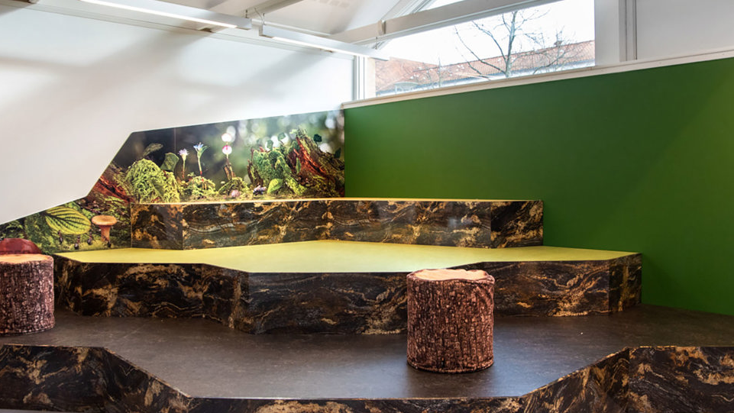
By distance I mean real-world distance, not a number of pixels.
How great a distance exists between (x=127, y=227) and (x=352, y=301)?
2099 mm

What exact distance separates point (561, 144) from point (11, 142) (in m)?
3.64

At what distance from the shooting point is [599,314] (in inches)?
135

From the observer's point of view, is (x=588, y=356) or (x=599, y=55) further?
(x=599, y=55)

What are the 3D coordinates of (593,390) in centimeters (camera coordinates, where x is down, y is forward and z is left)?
(76, 251, -94)

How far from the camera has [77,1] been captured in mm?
3874

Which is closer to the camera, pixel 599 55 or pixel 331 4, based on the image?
pixel 599 55

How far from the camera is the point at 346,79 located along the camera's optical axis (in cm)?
576

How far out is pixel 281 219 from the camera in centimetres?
461

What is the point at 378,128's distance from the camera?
5.40 m

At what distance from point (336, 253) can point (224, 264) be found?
79 cm

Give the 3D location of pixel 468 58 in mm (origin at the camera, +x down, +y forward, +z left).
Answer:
(-1273, 5103, -870)

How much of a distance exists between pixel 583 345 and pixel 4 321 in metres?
2.82

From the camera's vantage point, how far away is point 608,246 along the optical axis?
397 centimetres

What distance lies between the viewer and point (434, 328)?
2450 millimetres

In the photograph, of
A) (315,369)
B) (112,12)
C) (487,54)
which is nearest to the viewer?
(315,369)

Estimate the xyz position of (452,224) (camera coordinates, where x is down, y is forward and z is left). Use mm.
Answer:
(130, 4284, -610)

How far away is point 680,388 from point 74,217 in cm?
369

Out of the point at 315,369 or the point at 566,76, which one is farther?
the point at 566,76

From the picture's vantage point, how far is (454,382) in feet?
7.53

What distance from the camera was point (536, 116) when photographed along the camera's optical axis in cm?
430

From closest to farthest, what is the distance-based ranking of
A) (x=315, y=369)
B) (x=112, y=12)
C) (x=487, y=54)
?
1. (x=315, y=369)
2. (x=112, y=12)
3. (x=487, y=54)

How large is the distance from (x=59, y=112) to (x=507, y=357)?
321 centimetres
